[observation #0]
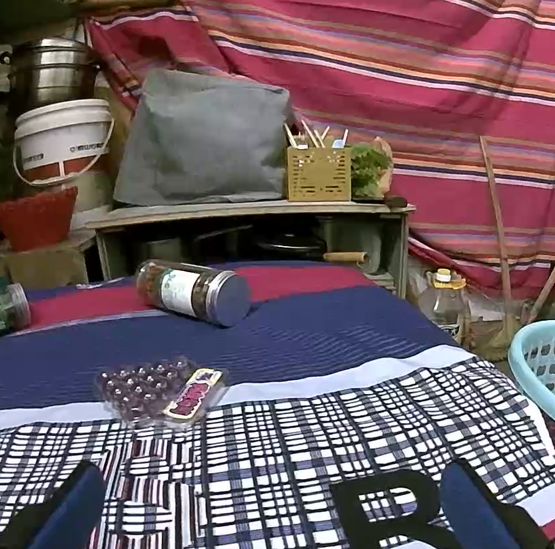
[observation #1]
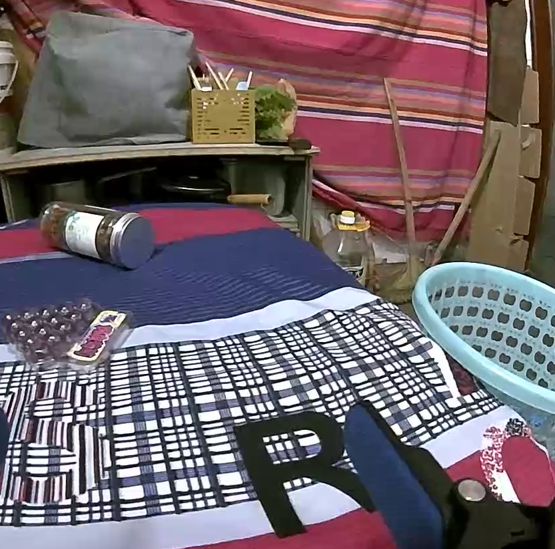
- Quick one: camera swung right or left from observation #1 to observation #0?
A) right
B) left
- B
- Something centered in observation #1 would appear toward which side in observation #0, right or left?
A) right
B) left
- A
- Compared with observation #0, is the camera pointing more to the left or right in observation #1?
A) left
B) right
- B
